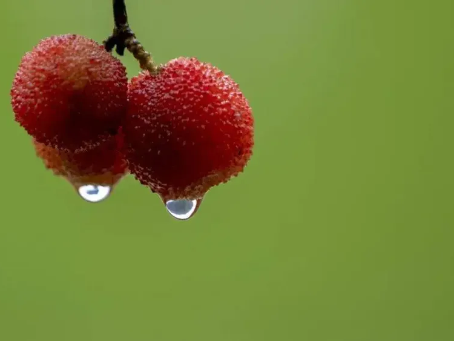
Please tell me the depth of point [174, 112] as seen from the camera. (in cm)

I'd estimate 12.9 centimetres.

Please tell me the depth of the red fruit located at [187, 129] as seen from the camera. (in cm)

I'd estimate 12.9 centimetres.

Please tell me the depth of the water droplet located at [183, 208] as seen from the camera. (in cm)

I'd estimate 14.2 centimetres.

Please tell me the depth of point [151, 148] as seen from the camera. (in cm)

I'd estimate 13.1 centimetres.

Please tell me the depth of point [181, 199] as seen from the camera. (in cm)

I'd estimate 13.9 centimetres.

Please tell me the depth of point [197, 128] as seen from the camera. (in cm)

I'd estimate 12.9 centimetres.

